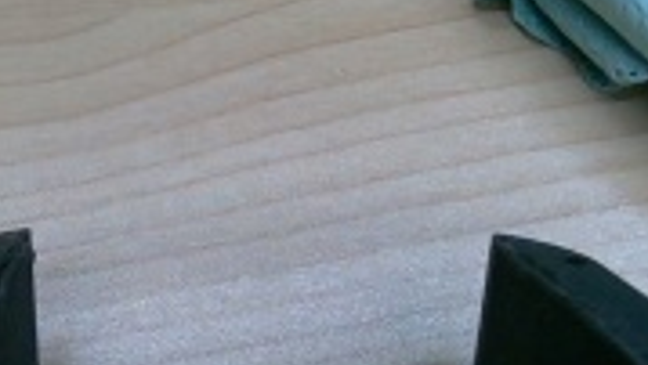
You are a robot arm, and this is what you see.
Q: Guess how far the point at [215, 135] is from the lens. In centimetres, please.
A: 12.9 cm
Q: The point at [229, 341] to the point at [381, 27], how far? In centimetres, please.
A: 6.8 cm
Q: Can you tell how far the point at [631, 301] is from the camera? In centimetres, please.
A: 8.2 cm
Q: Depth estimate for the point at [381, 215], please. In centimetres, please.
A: 12.5 cm
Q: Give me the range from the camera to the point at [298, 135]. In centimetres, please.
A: 13.2 cm
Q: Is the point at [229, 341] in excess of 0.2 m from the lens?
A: Nope
